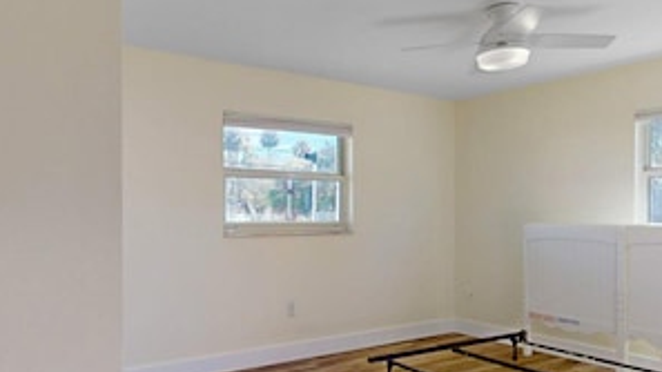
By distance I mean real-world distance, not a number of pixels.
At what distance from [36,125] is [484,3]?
263cm

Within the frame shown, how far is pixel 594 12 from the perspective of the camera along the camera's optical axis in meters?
3.21

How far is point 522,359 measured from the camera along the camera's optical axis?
14.4ft

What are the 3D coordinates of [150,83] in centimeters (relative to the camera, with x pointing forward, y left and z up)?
(351, 126, 69)

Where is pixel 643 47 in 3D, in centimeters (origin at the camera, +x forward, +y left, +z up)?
(396, -196, 88)

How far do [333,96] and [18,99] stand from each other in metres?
3.86

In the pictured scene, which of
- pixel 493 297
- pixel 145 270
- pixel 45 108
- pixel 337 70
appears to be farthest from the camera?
pixel 493 297

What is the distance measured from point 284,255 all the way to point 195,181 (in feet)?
3.17

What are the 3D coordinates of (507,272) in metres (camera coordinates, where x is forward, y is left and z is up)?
(5.05, -1.49, -0.79)

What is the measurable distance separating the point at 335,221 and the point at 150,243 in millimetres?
1702

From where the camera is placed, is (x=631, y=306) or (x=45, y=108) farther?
(x=631, y=306)

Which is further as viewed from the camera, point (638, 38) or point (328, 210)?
point (328, 210)

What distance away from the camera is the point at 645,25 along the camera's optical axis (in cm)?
349

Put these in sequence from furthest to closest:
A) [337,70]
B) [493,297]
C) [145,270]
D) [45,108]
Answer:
[493,297]
[337,70]
[145,270]
[45,108]

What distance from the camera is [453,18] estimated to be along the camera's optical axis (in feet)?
10.5

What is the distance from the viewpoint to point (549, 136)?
4795 millimetres

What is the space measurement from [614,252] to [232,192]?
2.70m

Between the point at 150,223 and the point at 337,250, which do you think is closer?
the point at 150,223

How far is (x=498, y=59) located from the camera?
3.02 metres

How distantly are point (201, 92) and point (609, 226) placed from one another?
304cm

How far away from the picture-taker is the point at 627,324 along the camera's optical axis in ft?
13.0

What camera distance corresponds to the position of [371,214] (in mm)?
4801

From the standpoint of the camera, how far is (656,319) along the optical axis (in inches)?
151
